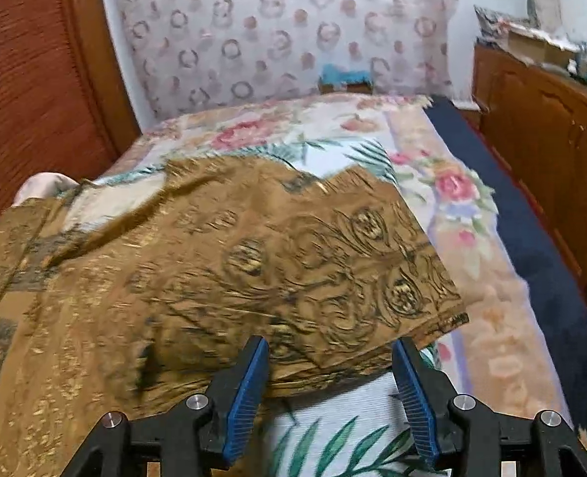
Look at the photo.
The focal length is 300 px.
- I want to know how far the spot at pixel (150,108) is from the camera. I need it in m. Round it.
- Approx. 1.95 m.
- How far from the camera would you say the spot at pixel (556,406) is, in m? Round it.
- Approx. 0.25 m.
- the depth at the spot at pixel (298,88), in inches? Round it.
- Approx. 71 in.
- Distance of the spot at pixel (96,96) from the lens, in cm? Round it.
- Approx. 117 cm.
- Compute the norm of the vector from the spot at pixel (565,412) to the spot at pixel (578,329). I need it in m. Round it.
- Approx. 0.15 m.
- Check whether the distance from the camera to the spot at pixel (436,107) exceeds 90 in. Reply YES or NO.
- NO.
